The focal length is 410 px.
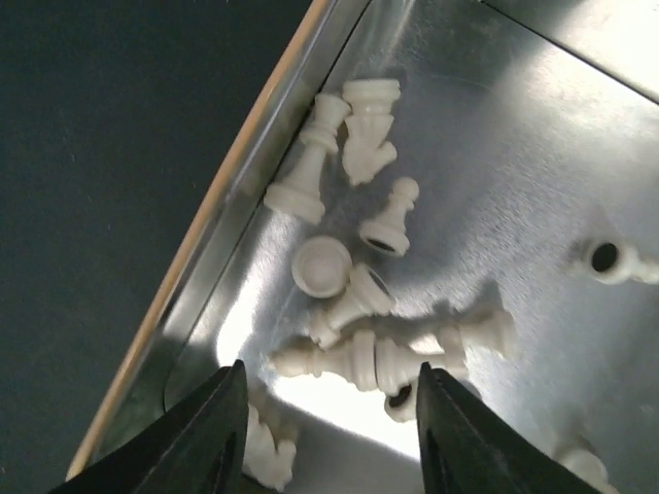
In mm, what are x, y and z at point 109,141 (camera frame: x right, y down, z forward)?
(-77, -38, 139)

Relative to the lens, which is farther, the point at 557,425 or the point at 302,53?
the point at 557,425

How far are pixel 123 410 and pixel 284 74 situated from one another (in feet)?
0.286

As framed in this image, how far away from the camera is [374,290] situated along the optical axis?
0.405 feet

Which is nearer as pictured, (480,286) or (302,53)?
(302,53)

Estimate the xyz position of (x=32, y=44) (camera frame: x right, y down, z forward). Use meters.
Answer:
(-0.103, -0.071, 0.138)

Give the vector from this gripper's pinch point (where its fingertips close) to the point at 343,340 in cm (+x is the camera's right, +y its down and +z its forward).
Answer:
(0.3, -0.4, 3.5)

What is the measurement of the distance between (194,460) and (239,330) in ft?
0.255

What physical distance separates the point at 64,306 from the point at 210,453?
105 millimetres

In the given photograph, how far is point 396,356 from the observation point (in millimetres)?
127

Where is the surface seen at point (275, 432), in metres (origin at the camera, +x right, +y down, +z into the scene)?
(-0.020, 0.064, 0.141)

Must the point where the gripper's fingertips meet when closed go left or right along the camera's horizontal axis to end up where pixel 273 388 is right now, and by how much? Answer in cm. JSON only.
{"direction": "left", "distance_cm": 2.1}

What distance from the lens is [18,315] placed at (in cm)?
14.4

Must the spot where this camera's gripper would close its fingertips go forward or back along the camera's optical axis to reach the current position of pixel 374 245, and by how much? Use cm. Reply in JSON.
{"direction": "forward", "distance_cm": 3.6}

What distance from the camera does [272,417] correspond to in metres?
0.142

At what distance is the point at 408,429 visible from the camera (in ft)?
0.468

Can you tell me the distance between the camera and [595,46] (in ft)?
0.426

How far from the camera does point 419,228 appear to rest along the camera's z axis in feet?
0.452

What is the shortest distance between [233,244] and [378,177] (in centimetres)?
5.4

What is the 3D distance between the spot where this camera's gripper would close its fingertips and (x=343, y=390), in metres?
0.049

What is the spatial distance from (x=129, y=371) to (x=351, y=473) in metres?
0.093

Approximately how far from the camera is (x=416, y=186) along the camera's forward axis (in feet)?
0.430

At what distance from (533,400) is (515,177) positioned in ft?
0.259

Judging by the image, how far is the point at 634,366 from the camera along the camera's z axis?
0.140m
